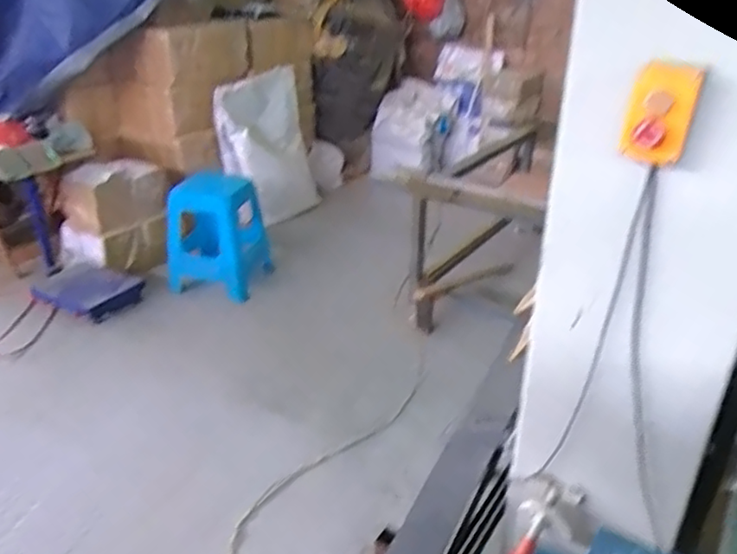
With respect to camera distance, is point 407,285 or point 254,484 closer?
point 254,484

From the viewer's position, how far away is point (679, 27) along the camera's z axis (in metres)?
0.769

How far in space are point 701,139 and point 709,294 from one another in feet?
0.684

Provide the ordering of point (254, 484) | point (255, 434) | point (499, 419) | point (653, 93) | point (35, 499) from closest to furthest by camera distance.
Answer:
point (653, 93), point (499, 419), point (35, 499), point (254, 484), point (255, 434)

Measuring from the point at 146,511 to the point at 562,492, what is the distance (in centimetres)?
124.3

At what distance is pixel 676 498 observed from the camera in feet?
3.158

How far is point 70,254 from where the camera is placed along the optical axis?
8.389 ft

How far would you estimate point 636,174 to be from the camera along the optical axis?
0.841 metres

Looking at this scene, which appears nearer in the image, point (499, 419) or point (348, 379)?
point (499, 419)

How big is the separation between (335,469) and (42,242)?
5.368 feet

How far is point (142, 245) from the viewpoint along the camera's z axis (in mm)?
2622

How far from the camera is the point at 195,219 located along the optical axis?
2.585m

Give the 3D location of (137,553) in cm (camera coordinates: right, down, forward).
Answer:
(-59.7, 71.3, 160.1)

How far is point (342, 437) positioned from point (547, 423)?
1.222 m

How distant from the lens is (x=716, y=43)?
752 millimetres

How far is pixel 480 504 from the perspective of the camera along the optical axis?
1188mm

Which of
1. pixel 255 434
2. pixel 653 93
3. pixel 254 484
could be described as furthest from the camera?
pixel 255 434

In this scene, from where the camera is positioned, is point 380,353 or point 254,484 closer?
point 254,484

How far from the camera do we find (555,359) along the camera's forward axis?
1036 mm

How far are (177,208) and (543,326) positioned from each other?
1.884 metres

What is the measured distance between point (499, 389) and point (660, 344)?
449mm

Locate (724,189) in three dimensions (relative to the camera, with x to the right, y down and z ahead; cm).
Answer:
(46.1, -11.4, 80.4)

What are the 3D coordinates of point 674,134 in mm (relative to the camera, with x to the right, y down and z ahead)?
(374, -174, 760)
